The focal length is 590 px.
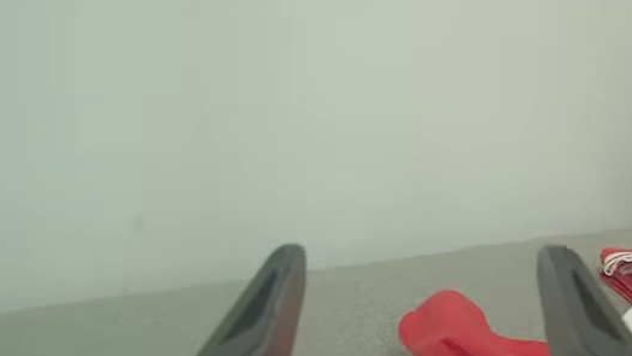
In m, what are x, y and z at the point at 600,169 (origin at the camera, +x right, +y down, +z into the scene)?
(0.373, -0.014, 0.719)

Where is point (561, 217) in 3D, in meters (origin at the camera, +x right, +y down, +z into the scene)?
(0.321, 0.050, 0.719)

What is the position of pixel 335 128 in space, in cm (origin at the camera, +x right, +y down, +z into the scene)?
(2.3, -4.8, 58.3)

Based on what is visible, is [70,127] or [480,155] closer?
[70,127]

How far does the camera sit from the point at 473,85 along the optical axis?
0.620 metres

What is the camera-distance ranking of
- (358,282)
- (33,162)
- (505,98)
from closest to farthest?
(358,282) < (33,162) < (505,98)

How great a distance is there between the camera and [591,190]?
2.372 feet

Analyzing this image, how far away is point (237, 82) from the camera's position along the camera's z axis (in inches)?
21.24

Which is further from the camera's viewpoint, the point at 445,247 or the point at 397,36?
the point at 445,247

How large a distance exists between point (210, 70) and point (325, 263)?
225mm

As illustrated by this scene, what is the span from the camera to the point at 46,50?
48.6 centimetres

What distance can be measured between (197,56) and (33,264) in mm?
225

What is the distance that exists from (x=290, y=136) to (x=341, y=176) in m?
0.069

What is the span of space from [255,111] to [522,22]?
0.992 ft

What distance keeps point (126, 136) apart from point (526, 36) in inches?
16.41

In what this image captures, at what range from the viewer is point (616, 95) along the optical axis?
0.692 metres

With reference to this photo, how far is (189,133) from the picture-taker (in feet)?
1.770

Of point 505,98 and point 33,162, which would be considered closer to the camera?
point 33,162

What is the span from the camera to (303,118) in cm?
57.0

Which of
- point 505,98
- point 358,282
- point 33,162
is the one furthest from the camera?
point 505,98

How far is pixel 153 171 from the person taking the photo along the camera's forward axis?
0.538 metres

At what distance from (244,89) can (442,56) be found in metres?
0.204

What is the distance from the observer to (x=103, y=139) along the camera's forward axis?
51.8 centimetres
